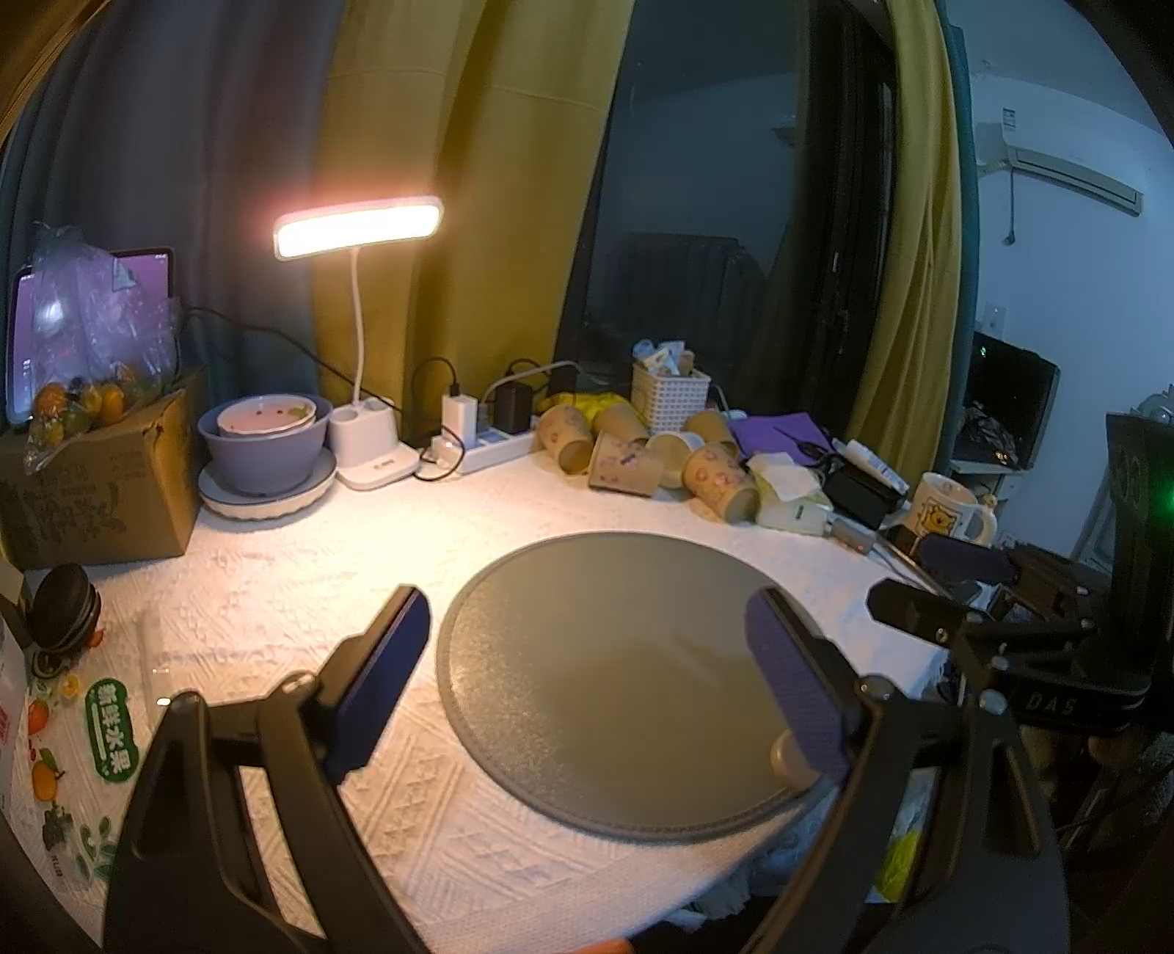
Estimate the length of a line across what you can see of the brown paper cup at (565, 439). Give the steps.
Physical size ≈ 6.1 cm
Endpoints: (549, 451), (588, 425)
Size in the image = √((588 - 549)² + (451 - 425)²) = 47 px
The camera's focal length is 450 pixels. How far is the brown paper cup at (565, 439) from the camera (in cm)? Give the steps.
Distance from the camera = focal length · physical size / size in the image = 450 · 6.1 / 47 = 58.4 cm
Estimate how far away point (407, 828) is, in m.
0.17
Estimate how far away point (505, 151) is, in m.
0.44
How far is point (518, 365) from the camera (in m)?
0.62
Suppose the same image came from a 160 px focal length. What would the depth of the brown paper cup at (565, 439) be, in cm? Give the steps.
Distance from the camera = focal length · physical size / size in the image = 160 · 6.1 / 47 = 20.8 cm
